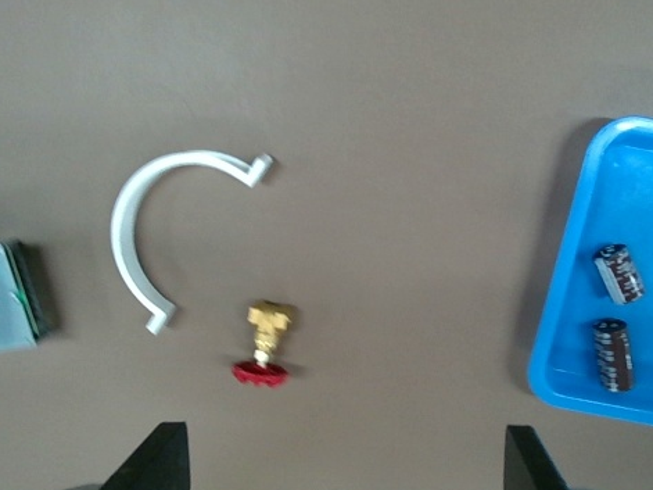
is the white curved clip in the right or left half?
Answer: left
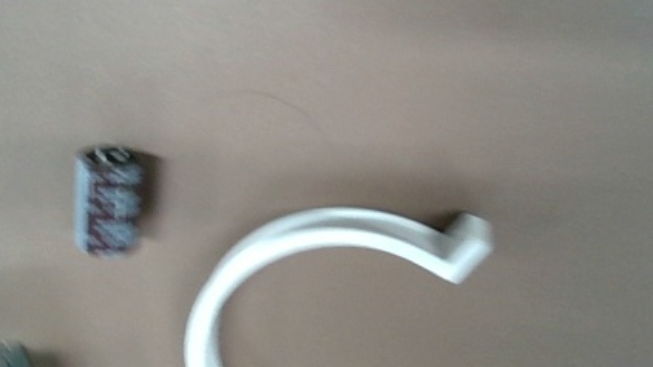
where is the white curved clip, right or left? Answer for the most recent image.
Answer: right
